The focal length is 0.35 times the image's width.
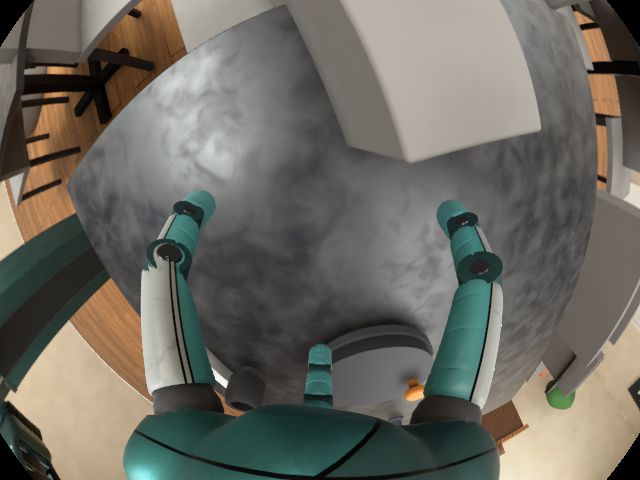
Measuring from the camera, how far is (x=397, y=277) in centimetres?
23.7

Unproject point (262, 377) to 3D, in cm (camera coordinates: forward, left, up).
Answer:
(33.3, 10.0, -23.9)

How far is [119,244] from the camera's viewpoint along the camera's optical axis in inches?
8.79

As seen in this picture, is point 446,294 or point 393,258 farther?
point 446,294

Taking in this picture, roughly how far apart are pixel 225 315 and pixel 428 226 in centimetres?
26.6

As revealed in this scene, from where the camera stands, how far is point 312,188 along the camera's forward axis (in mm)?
197

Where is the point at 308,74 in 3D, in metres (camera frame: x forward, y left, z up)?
(0.153, 0.010, 0.138)

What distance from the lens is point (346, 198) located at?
200 mm

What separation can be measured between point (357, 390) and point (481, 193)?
0.306m

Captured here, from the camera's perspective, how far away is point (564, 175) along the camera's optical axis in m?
0.172

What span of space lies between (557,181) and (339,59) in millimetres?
337

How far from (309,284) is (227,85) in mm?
216

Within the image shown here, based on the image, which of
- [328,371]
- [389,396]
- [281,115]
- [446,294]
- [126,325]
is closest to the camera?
[328,371]

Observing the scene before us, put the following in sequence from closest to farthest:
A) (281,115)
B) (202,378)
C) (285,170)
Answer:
(202,378)
(281,115)
(285,170)

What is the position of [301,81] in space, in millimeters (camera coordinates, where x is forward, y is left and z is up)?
(155, 15, 132)

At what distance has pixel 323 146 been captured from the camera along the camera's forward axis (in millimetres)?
180

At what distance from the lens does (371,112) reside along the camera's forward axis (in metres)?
0.065

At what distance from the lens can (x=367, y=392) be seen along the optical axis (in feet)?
0.920

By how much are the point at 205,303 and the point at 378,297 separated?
21.7 cm

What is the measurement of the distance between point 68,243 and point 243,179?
0.555 metres

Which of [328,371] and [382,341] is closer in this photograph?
[328,371]

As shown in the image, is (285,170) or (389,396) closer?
(285,170)

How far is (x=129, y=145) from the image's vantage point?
0.558 feet
